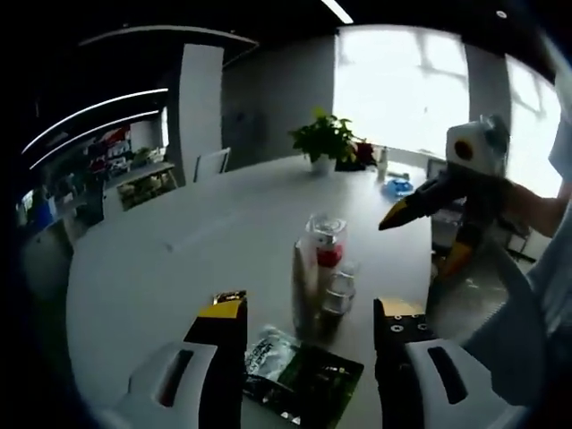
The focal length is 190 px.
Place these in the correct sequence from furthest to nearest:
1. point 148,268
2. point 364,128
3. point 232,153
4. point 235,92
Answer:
1. point 232,153
2. point 235,92
3. point 364,128
4. point 148,268

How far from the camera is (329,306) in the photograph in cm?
18.6

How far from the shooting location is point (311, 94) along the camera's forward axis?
217.3cm

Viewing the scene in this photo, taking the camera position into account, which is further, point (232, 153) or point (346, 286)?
point (232, 153)

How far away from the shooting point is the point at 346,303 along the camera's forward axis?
18.5cm

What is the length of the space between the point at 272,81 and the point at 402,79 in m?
1.825

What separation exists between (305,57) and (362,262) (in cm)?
280.2

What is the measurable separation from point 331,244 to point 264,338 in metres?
0.174

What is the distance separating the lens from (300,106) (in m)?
2.324

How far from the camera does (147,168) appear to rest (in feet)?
6.773

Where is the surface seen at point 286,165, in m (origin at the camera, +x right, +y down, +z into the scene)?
(0.003, -0.348, 1.313)

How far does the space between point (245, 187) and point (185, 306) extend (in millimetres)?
663

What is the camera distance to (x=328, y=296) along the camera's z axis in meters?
0.183

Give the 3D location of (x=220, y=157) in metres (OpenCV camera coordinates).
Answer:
(-0.482, -0.417, 1.287)

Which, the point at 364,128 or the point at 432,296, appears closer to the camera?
the point at 432,296

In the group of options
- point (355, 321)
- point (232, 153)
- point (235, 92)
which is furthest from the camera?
point (232, 153)

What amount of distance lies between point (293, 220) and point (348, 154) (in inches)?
25.46

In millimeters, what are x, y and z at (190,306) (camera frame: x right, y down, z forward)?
(-180, 165, 286)

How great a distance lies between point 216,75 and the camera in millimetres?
2089

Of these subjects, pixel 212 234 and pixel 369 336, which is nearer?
pixel 369 336

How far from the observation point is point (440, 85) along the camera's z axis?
121.0 cm

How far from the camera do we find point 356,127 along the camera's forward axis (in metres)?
2.082

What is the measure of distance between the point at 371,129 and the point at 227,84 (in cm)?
258.7
